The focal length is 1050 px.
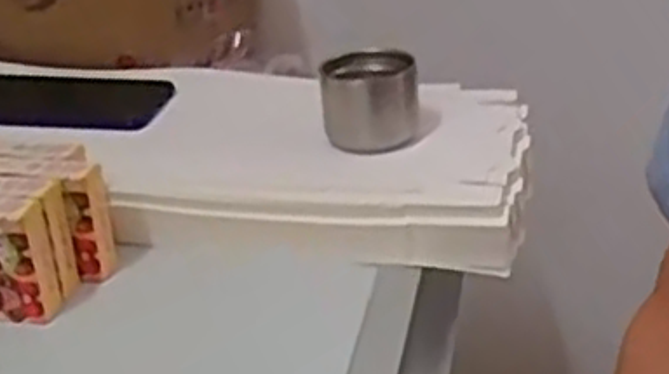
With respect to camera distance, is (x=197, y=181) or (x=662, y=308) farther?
(x=197, y=181)

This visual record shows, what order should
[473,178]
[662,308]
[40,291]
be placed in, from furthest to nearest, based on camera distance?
[473,178] → [40,291] → [662,308]

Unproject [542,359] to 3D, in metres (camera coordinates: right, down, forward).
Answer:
(0.284, 0.236, 1.406)

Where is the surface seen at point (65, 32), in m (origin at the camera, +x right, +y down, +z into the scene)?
(-0.246, -0.142, 0.992)

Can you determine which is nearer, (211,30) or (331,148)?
(331,148)

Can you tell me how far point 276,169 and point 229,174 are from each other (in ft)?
0.099

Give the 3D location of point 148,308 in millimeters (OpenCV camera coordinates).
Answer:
(-110, 73, 628)

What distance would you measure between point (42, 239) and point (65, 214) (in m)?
0.029

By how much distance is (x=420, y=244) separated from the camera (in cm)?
62.1

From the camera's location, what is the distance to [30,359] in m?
0.599

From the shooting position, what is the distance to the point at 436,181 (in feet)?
2.112

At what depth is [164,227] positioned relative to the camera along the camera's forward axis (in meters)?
0.649

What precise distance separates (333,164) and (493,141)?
0.364ft

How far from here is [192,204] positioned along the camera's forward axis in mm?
661

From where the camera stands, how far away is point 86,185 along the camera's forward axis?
0.611 metres

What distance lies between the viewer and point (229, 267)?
2.080ft

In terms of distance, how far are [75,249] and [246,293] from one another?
4.05 inches

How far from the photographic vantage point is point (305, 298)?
25.07 inches

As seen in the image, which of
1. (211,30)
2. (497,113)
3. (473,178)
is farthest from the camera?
(211,30)

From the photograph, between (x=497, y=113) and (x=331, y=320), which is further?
(x=497, y=113)

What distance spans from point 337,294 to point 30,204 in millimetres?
183

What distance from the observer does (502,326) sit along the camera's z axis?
137.0 centimetres

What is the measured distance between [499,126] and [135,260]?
0.262 m
